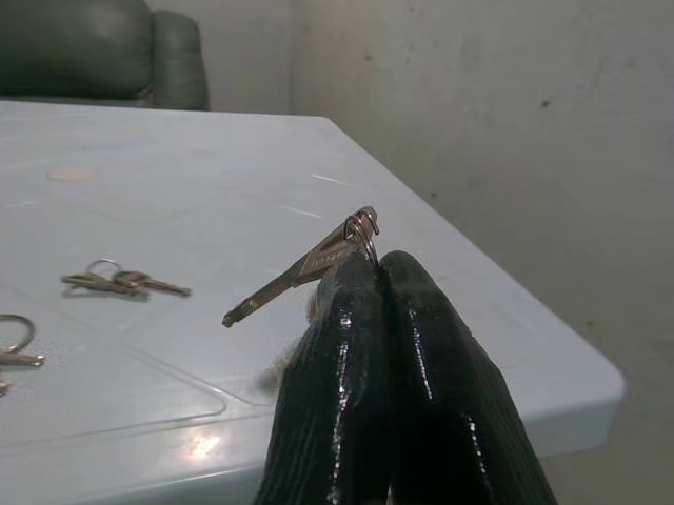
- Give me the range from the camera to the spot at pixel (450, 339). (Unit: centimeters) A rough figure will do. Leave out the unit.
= 7
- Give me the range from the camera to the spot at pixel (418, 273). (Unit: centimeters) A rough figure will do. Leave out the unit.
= 8
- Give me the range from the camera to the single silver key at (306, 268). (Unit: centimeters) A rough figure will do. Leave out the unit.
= 13
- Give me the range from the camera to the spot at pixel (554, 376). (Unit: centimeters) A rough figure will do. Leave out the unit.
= 25
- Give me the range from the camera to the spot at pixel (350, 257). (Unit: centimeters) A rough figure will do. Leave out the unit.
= 10
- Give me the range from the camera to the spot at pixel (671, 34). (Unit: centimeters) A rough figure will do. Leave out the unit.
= 37
